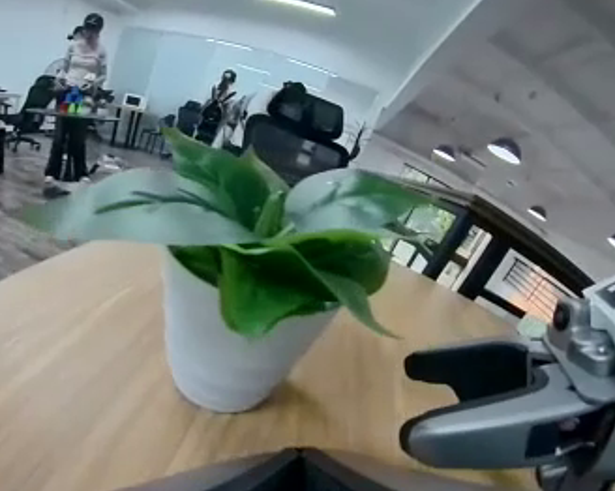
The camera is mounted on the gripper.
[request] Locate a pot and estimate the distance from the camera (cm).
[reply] column 233, row 353, 13.4 cm
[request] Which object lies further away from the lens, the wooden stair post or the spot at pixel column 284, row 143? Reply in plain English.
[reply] The camera can't see the wooden stair post from here.
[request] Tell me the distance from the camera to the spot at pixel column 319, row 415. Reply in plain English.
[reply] Depth: 18.6 cm.
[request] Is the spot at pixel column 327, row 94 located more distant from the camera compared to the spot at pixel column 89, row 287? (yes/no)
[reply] Yes
